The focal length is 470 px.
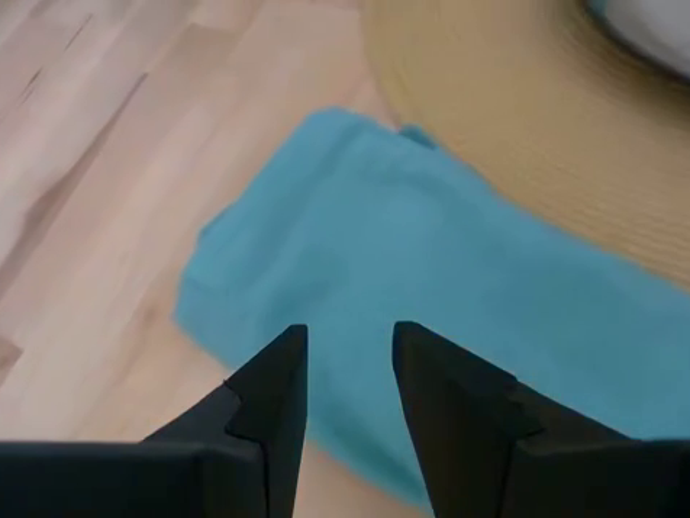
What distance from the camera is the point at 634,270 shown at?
19.4 centimetres

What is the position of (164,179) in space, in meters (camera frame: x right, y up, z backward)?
(-0.103, 0.045, -0.260)

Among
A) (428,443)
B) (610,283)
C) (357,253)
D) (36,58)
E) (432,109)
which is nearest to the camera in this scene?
(428,443)

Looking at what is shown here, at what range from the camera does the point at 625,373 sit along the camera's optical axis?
176 millimetres

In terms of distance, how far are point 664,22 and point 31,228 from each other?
35.2 cm

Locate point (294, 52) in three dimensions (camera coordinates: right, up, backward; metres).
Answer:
(-0.030, 0.123, -0.280)

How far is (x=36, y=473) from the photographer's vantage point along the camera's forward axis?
0.033m

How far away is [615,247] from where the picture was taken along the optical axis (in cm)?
21.2

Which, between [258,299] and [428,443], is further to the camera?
[258,299]

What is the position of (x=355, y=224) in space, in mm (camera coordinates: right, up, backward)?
(5, 16, -216)

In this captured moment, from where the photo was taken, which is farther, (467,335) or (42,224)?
(42,224)

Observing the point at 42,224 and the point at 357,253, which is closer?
the point at 357,253

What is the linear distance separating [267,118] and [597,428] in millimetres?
239

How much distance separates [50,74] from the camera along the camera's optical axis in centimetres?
30.3

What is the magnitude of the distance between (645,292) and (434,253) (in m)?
0.080

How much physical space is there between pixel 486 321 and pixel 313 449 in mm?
89

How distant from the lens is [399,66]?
263 mm

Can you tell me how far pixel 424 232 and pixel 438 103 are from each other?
8.3 centimetres

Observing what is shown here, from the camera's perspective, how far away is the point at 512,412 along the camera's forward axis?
6.6cm

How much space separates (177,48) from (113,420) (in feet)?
0.745

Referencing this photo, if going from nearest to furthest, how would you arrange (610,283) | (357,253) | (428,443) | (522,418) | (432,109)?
(522,418) → (428,443) → (610,283) → (357,253) → (432,109)

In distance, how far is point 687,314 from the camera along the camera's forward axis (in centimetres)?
18.4

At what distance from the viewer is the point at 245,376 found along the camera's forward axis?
75 millimetres
